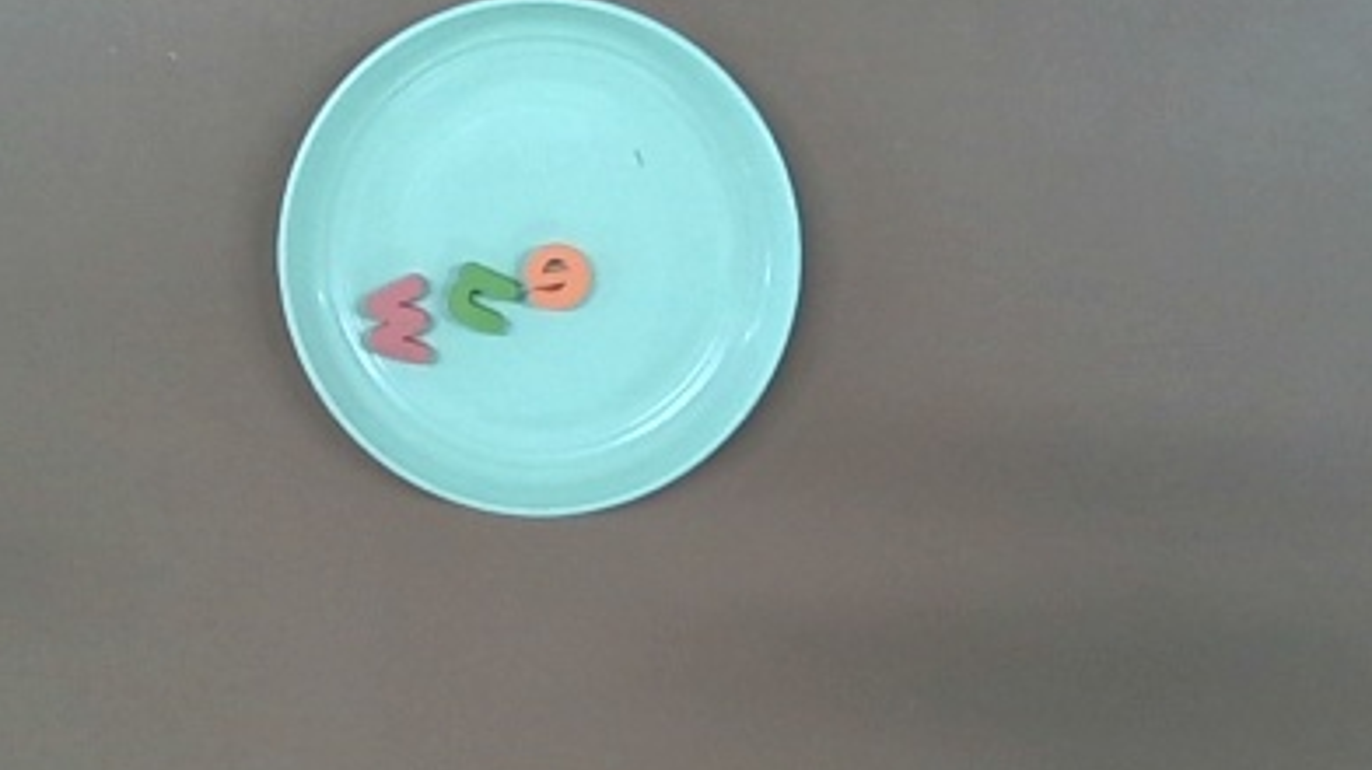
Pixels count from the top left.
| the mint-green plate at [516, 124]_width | 197 millimetres |
